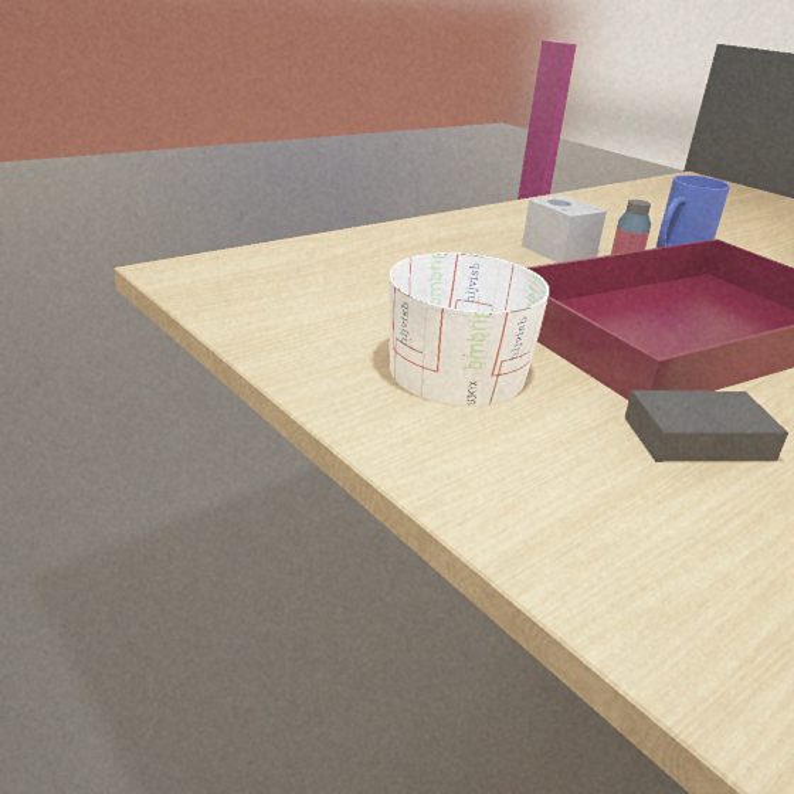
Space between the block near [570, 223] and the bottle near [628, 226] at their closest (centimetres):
2
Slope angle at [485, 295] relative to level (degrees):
86
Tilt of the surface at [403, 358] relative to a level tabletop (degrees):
85
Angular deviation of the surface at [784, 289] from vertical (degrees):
0
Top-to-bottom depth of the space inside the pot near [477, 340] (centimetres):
9
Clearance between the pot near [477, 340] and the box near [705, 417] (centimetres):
9
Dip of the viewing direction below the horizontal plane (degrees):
30
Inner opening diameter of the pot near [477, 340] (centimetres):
14
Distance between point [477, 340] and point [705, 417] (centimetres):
20
